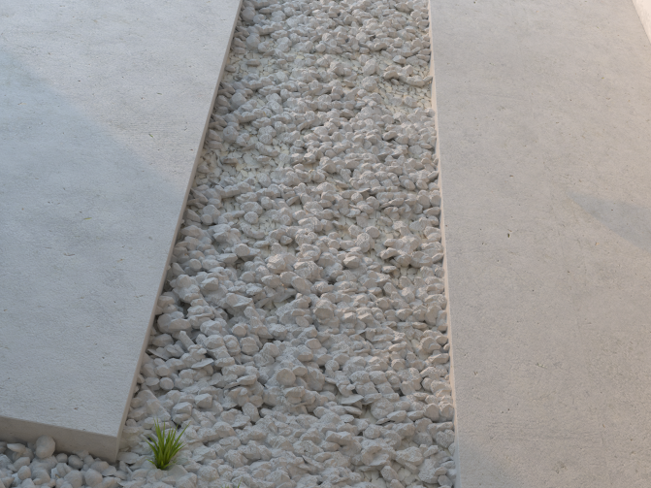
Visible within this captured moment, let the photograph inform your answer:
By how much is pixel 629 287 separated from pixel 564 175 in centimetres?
57

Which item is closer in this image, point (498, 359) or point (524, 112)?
point (498, 359)

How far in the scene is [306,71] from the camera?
338 cm

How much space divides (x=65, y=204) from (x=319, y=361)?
856mm

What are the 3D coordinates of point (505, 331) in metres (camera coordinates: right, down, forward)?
(0.53, 0.26, 2.52)

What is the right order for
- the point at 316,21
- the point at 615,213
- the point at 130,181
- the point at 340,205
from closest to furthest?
the point at 130,181
the point at 340,205
the point at 615,213
the point at 316,21

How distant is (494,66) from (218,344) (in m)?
2.05

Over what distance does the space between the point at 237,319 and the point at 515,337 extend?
2.66 ft

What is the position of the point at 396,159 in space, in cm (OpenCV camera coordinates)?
(25, -30, 309)

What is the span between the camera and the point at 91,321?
2.13 metres

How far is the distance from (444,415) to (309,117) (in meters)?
1.34

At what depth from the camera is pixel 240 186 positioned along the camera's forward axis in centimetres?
276

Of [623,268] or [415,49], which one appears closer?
[623,268]

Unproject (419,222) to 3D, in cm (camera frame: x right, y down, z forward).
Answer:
(31, -7, 287)

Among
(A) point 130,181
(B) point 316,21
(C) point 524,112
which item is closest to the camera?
(A) point 130,181

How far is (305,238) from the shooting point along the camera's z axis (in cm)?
261

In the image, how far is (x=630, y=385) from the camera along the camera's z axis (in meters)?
2.46

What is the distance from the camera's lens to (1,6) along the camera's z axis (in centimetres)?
313

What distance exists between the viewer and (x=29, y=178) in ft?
8.12

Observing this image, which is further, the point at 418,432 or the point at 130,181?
the point at 130,181

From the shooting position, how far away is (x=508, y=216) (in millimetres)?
2934

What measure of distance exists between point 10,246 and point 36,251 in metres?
0.07

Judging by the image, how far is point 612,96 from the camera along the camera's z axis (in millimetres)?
3720
